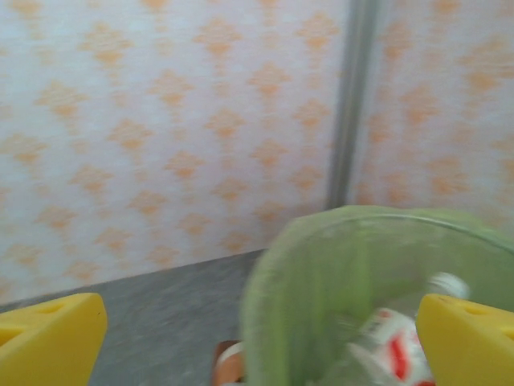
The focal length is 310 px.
Q: Should the gripper translate right or left in the image frame to decrease separation from the bin at pixel (343, 260)?
A: right
Q: Does the gripper overshoot the white cap at pixel (445, 283) with its fingertips when it advances 10cm in its pointing direction?
A: no
Q: How far should the white cap at pixel (445, 283) move left/right, up/down and forward/back, in the camera's frame, to reach where the bin at pixel (343, 260) is? [centimeters] Positive means right and up and forward.
A: (-10, 2, 1)
